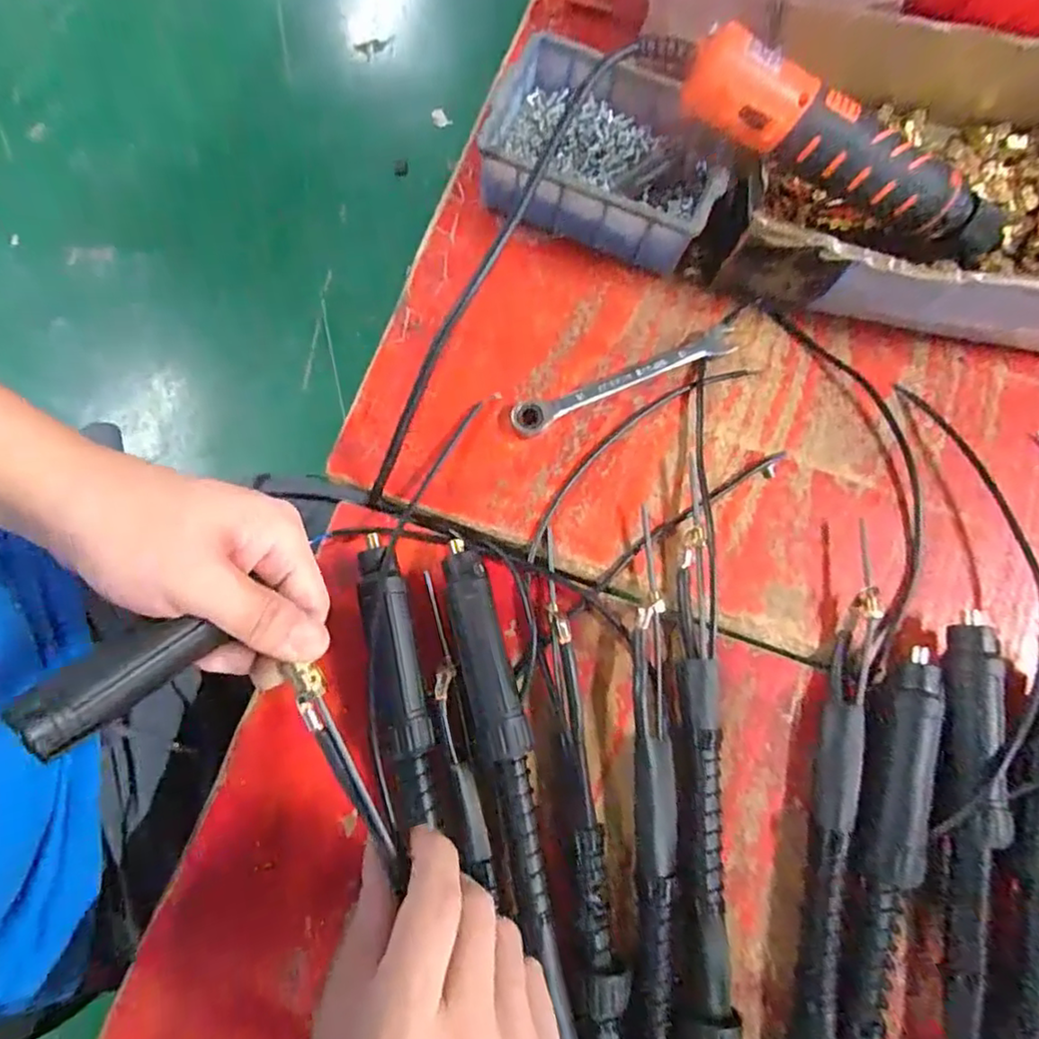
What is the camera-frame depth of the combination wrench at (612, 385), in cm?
39.2
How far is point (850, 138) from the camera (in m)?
0.34
